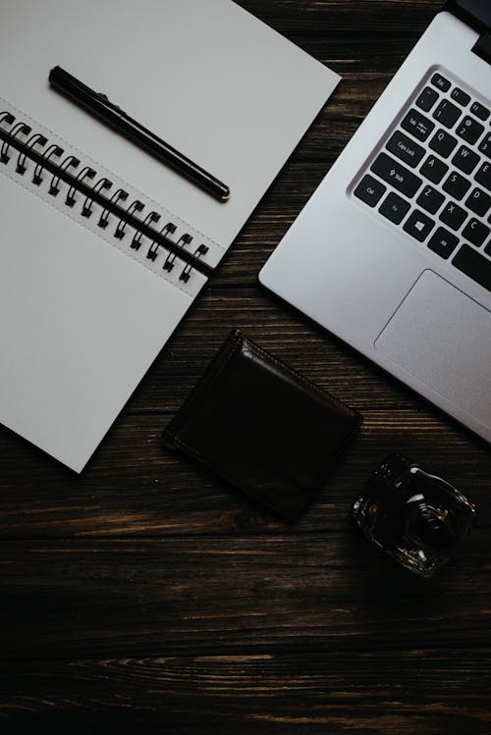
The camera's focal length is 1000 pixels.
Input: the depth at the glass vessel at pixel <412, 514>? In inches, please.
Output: ~24.3 inches
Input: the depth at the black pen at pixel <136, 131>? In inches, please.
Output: ~25.0 inches
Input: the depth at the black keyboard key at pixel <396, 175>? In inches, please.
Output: ~24.8 inches
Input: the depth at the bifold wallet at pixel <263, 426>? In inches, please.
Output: ~25.2 inches
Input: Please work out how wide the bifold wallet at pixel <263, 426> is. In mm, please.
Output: ~100 millimeters
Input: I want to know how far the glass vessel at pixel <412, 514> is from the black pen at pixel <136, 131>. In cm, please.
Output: ~29.7 centimeters
